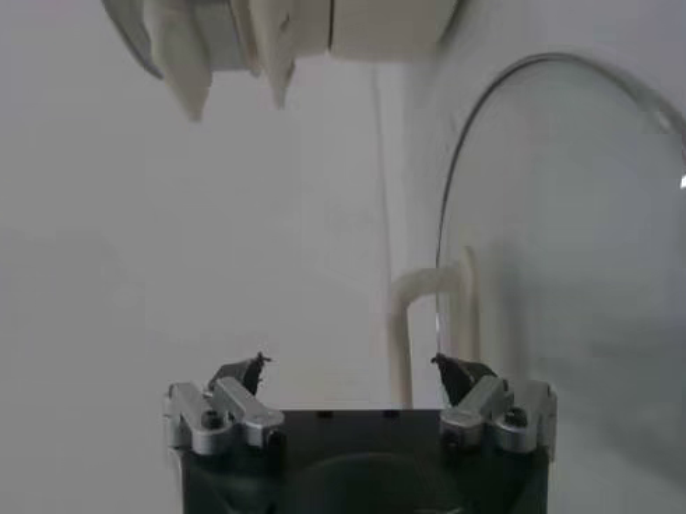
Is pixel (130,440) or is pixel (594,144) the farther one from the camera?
Pixel (130,440).
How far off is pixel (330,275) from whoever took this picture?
64 cm.
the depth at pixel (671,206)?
16 cm.
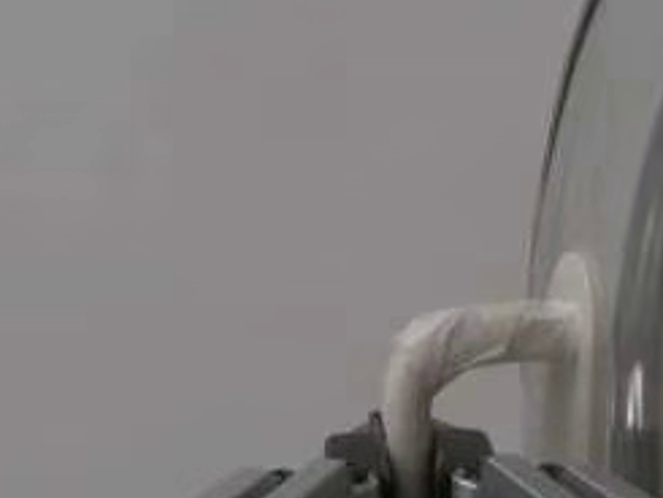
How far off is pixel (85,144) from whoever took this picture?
51 cm.
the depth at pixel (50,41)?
51 cm.
